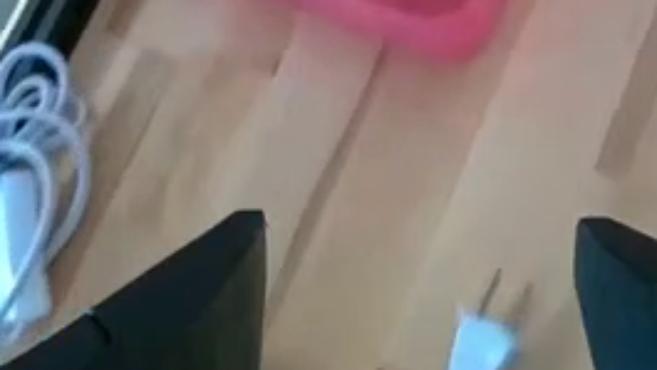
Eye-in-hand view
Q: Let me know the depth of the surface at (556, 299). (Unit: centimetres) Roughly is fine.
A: 29
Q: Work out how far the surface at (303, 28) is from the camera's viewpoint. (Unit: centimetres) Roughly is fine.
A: 33
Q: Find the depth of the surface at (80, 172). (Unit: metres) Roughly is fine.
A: 0.33
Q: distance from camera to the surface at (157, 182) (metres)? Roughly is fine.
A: 0.34
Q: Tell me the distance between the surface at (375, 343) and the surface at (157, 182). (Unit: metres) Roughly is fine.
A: 0.11
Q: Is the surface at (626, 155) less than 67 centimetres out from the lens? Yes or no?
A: Yes
